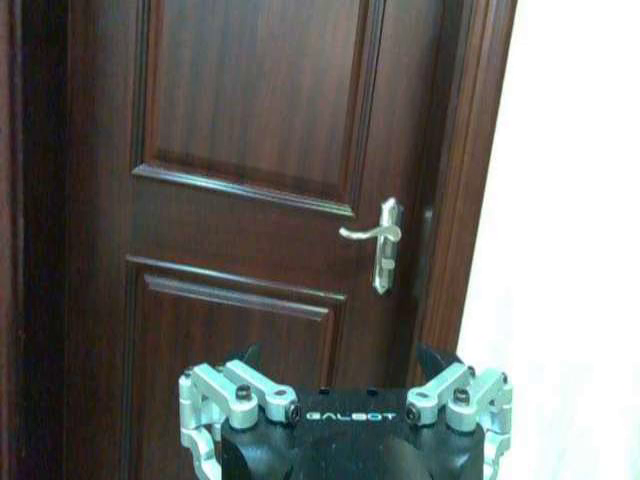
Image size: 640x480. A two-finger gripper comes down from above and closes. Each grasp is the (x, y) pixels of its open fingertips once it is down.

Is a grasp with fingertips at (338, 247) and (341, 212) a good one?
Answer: No

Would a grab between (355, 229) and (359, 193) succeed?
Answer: No

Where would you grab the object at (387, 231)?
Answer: [[367, 219], [367, 242]]

